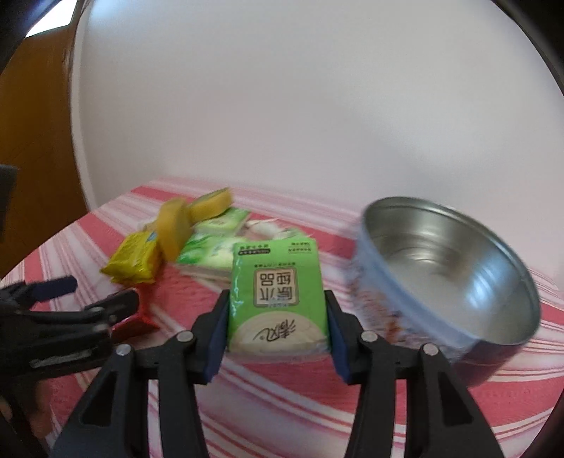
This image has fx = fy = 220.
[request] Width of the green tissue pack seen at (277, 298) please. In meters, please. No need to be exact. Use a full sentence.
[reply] The physical width of the green tissue pack seen at (277, 298) comes out to 0.05 m.
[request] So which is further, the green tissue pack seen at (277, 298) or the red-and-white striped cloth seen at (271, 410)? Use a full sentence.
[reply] Between the green tissue pack seen at (277, 298) and the red-and-white striped cloth seen at (271, 410), the greater distance from the camera belongs to the red-and-white striped cloth.
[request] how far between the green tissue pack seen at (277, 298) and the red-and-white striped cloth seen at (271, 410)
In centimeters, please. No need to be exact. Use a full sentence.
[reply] Going straight from the green tissue pack seen at (277, 298) to the red-and-white striped cloth seen at (271, 410) covers 11 cm.
